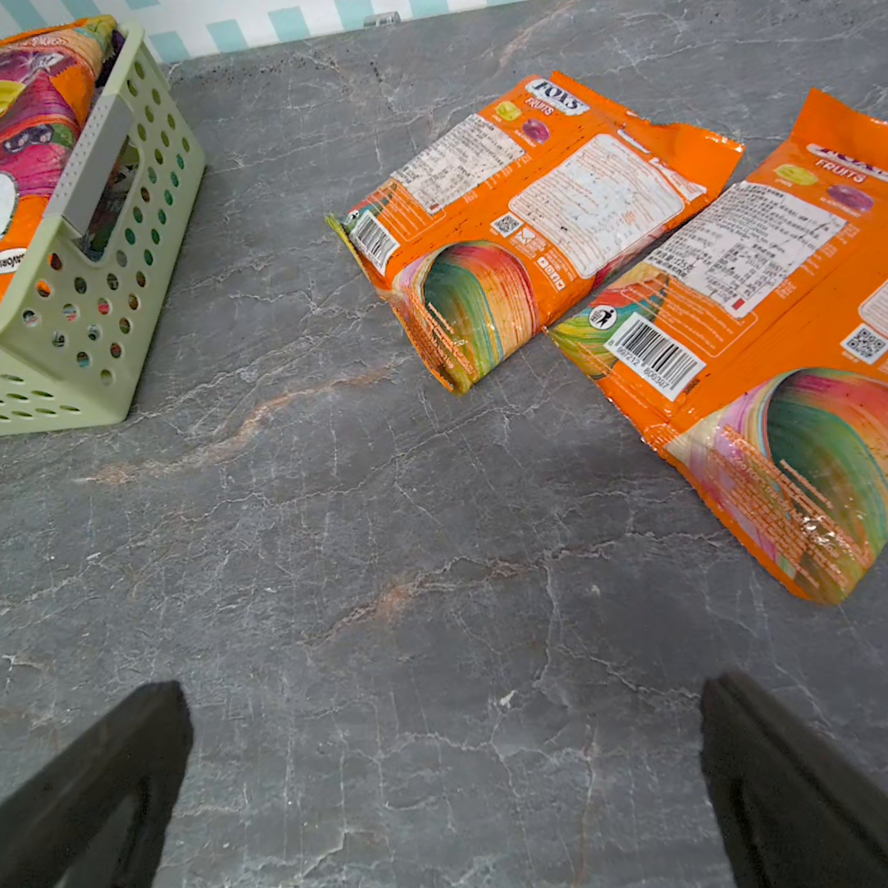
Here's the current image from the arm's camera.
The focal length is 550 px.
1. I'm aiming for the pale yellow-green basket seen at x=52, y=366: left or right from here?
Left
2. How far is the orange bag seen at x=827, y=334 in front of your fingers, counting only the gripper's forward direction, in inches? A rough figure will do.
5 in
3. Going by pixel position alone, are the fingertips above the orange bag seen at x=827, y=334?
No
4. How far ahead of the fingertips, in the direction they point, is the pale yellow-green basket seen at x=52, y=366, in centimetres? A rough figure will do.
17 cm
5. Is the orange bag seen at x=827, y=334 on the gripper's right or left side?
Right
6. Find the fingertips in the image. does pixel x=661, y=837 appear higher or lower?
Lower
